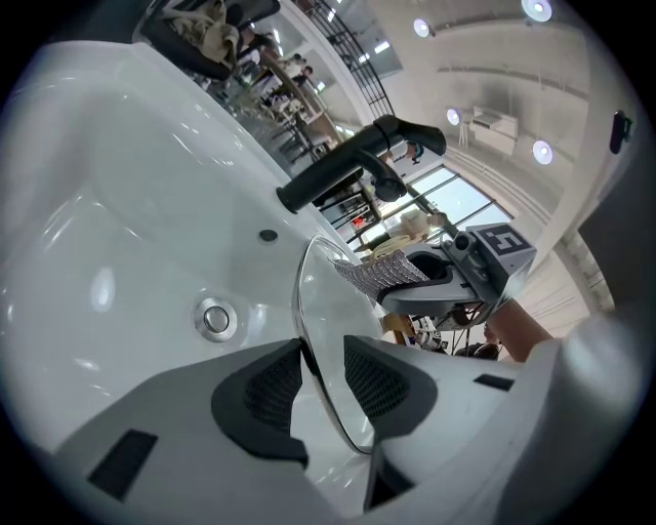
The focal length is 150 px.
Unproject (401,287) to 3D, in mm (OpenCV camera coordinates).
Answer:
(72, 28, 136)

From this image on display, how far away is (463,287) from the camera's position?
0.128 meters

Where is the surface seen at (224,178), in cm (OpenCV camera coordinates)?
(-9.6, -7.7, 12.4)

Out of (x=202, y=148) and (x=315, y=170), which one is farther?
(x=315, y=170)

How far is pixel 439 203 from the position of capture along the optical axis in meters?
3.824

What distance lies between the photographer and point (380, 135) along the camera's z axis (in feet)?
0.473

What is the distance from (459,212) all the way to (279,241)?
505.2 cm

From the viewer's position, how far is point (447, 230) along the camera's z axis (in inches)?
134.60

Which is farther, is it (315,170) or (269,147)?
(269,147)

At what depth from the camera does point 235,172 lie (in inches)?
5.50

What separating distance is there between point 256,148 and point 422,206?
5.237 m

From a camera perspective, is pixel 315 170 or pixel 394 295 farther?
pixel 315 170

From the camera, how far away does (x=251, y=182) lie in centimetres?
16.0

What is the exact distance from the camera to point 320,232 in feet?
0.911

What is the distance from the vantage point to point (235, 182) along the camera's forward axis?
0.445ft

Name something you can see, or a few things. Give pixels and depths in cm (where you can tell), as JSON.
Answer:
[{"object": "round drain", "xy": [215, 320]}, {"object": "cloth", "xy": [376, 272], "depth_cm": 13.0}]

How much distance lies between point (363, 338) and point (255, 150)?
25.5 centimetres

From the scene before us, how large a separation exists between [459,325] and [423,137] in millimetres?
214
